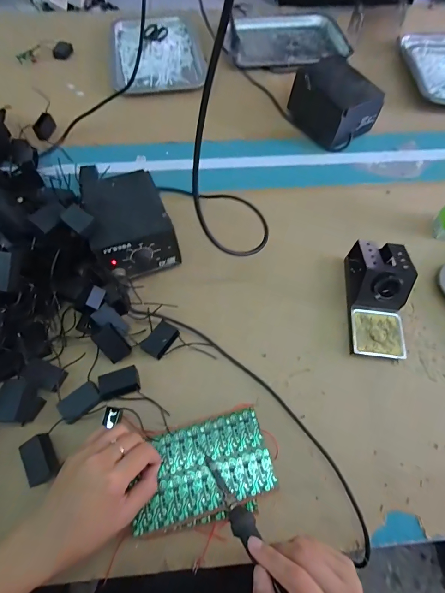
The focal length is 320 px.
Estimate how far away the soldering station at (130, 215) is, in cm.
48.2
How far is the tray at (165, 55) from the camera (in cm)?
75.5
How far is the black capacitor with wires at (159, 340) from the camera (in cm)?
43.9
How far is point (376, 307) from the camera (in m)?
0.41
